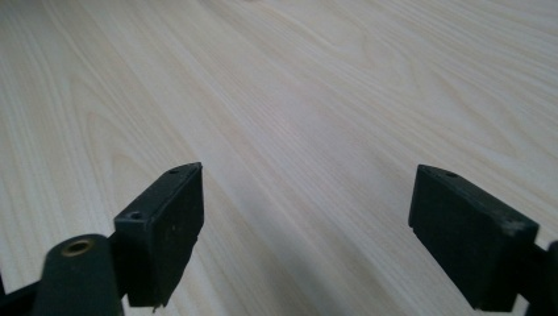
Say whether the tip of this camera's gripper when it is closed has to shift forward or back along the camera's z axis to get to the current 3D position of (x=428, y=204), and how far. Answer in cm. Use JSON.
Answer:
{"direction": "back", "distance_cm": 2.7}

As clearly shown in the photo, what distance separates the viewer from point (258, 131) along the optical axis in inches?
6.72

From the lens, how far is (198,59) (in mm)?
206

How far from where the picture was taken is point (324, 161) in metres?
0.16

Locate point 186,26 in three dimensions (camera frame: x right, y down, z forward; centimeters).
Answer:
(-7.4, -10.5, 22.8)

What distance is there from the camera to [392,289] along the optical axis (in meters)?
0.12

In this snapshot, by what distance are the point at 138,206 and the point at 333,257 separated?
0.305ft

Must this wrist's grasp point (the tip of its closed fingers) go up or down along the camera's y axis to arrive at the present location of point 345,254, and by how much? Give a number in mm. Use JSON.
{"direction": "down", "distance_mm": 38}

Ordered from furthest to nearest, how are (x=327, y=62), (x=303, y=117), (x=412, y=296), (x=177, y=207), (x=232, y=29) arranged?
1. (x=232, y=29)
2. (x=327, y=62)
3. (x=303, y=117)
4. (x=412, y=296)
5. (x=177, y=207)

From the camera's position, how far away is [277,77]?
19.2 cm

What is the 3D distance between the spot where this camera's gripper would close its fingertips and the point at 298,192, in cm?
3.8

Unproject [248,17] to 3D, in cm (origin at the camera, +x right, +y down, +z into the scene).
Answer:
(-2.4, -11.2, 22.8)

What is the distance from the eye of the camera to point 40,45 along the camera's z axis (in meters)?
0.23

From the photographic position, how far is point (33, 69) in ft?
0.71

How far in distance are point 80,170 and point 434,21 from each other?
258 millimetres

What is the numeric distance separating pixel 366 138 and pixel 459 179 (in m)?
0.08

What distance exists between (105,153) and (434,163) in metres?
0.19

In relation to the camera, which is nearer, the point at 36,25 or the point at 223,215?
the point at 223,215

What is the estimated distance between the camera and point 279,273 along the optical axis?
0.13 metres

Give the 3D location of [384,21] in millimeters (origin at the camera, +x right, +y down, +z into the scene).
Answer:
(80, -102, 213)

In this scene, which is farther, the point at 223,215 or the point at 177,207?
the point at 223,215

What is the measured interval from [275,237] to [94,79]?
175 millimetres

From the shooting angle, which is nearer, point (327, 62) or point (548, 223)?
point (548, 223)

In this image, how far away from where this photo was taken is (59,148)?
17.6 centimetres

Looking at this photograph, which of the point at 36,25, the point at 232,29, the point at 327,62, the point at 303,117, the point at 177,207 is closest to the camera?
the point at 177,207

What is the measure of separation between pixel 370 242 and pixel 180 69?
0.549ft

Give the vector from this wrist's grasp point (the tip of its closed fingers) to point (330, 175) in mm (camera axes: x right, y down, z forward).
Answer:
(19, 3, 40)
